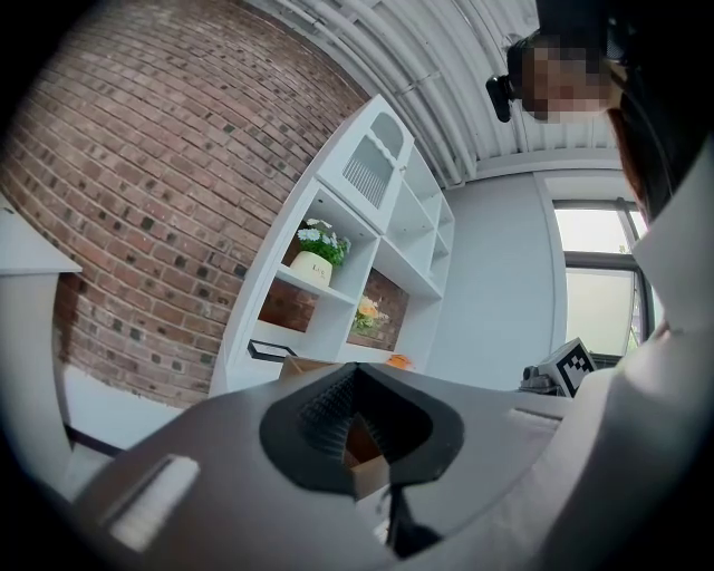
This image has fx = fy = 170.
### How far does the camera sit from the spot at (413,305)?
approximately 115.2 centimeters

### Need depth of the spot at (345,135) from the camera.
approximately 43.8 centimeters

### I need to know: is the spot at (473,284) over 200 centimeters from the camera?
no

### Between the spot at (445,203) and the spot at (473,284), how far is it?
approximately 66.1 centimeters

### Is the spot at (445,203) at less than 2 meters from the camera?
yes

